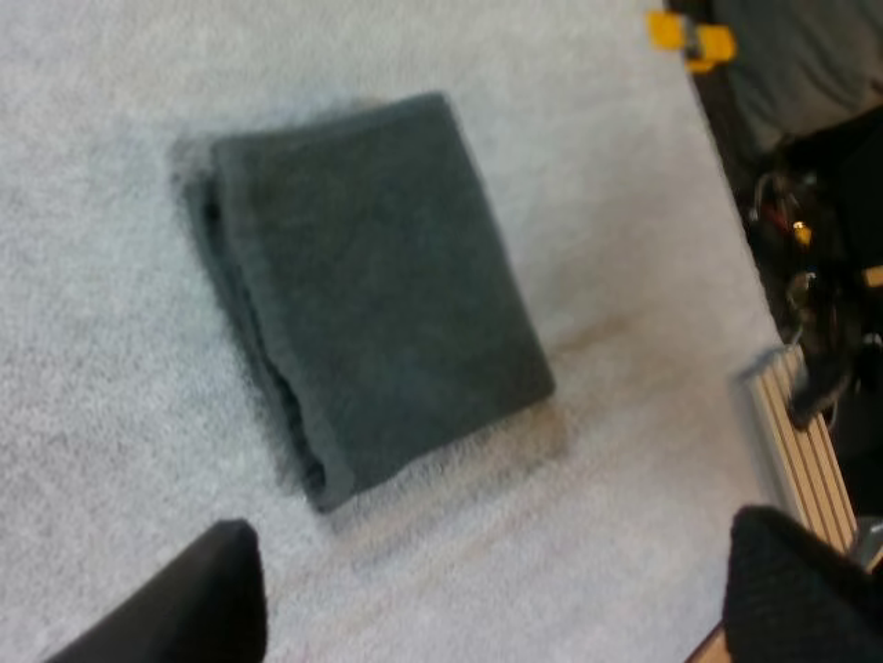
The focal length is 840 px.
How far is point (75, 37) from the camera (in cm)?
30.7
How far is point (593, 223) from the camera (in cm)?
50.8
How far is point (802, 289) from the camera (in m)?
1.127
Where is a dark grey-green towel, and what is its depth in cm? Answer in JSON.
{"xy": [351, 247], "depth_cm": 35.2}
